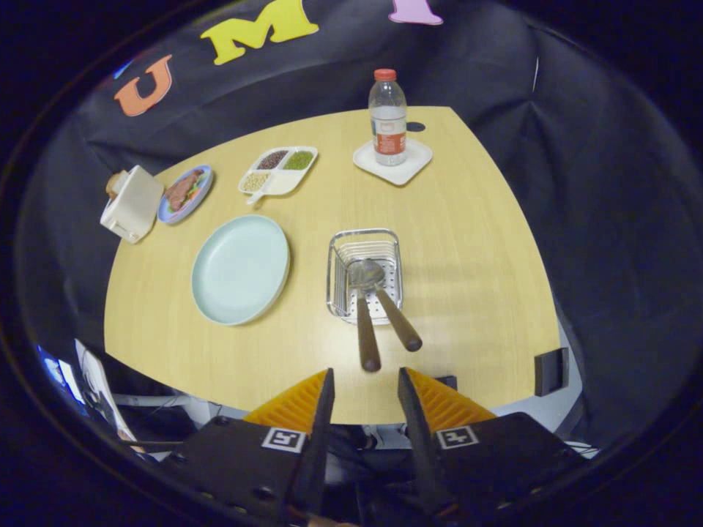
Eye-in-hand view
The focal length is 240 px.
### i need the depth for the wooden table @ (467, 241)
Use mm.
approximately 329 millimetres

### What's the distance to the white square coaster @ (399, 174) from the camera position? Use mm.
approximately 400 millimetres

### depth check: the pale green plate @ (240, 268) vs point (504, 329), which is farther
the pale green plate @ (240, 268)

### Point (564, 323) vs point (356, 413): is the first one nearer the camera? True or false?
false

